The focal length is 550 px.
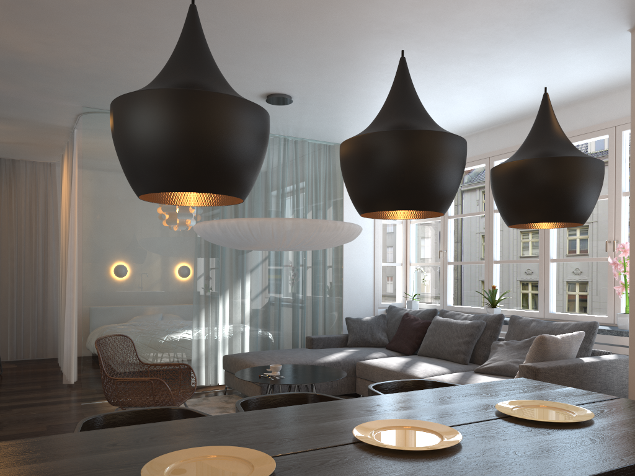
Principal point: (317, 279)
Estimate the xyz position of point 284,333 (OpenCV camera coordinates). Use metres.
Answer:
(-0.37, 0.61, 6.15)

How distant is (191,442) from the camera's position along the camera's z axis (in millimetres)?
1748

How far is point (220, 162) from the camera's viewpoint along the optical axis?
1315mm

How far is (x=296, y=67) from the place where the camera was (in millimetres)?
4136

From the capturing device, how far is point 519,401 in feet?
7.51

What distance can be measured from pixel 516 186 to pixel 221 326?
4247mm

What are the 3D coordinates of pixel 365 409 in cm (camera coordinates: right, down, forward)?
(19, 52, 219)

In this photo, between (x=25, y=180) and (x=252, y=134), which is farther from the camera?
(x=25, y=180)

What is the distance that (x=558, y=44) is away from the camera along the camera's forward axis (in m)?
3.72

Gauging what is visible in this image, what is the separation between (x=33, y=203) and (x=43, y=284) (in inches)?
44.1

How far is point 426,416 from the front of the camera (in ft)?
6.84

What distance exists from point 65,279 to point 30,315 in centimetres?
157

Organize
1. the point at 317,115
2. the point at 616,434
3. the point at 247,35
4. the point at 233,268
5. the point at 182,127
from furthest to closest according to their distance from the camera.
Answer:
the point at 233,268
the point at 317,115
the point at 247,35
the point at 616,434
the point at 182,127

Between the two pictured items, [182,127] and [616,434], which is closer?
[182,127]

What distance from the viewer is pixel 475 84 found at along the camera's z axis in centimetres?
449

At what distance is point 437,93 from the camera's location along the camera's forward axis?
15.4 feet

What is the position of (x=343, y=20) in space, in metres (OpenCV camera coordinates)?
(0.16, -1.59, 3.38)

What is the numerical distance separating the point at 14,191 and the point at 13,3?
4854 mm

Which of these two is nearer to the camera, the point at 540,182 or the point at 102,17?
the point at 540,182

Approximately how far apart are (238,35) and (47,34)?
1.25 metres

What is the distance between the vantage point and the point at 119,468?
1.51m

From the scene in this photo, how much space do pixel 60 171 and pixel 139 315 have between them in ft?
10.1

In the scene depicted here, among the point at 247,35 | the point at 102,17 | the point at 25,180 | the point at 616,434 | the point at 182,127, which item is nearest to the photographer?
the point at 182,127
